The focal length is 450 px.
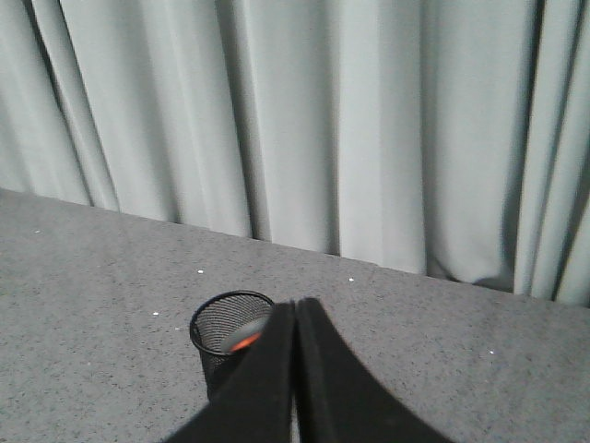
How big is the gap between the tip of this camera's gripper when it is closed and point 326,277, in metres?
0.532

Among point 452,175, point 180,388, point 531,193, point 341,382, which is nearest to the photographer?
point 341,382

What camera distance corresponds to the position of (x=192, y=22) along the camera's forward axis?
0.578 metres

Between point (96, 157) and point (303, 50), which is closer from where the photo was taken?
point (303, 50)

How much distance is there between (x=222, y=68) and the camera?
0.622 m

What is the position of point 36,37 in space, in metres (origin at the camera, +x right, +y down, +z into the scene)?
(-0.419, -0.279, 0.728)

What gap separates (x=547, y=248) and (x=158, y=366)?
19.32 inches

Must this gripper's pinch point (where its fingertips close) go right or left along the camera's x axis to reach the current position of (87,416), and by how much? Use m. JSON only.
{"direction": "left", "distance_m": 0.221}

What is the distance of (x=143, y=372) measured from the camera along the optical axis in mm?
521

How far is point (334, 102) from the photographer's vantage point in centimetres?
59.8

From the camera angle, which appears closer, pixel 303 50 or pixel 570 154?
pixel 570 154

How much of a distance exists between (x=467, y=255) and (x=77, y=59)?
65.4cm

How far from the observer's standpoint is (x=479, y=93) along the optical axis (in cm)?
52.4

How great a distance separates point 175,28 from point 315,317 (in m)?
0.573

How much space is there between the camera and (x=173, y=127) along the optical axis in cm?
72.7

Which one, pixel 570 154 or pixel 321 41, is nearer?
pixel 570 154

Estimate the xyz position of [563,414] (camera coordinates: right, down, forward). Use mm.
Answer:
(259, 198, 445)

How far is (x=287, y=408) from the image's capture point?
0.225 ft

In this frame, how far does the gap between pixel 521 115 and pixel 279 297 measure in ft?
1.214

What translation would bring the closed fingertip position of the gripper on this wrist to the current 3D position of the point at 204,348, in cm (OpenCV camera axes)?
(-9.0, 9.6, 31.0)

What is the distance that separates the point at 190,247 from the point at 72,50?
0.351 metres

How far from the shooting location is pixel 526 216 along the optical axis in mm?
555

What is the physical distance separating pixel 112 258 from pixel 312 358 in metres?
0.695

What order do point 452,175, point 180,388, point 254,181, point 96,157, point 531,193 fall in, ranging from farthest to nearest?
point 96,157 → point 254,181 → point 452,175 → point 531,193 → point 180,388

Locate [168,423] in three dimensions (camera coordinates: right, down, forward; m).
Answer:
(-0.132, 0.214, 0.462)

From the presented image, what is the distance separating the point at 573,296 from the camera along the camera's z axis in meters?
0.593

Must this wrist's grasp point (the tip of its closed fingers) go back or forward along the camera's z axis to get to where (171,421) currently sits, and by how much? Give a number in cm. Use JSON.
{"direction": "forward", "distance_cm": 34.7}
